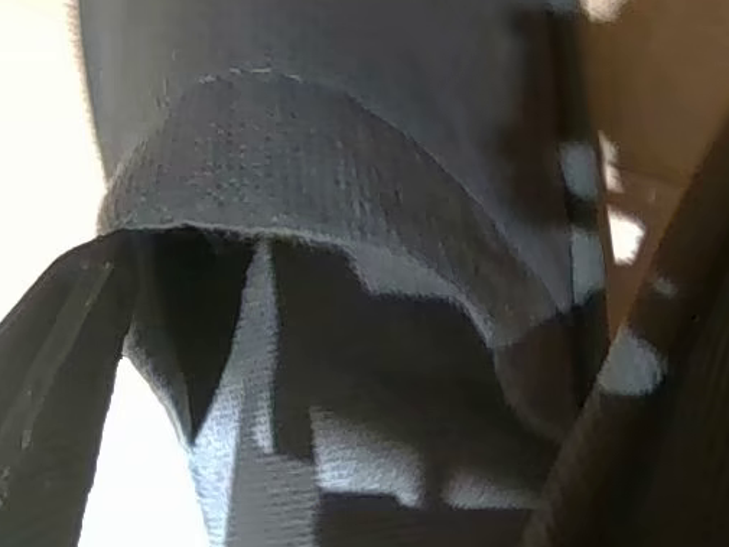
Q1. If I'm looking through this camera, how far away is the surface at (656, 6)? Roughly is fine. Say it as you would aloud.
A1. nineteen centimetres

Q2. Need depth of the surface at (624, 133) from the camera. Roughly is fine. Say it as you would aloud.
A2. nineteen centimetres

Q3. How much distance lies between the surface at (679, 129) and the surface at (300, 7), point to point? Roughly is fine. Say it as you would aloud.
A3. nine centimetres

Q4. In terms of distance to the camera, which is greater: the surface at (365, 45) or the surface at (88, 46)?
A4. the surface at (88, 46)

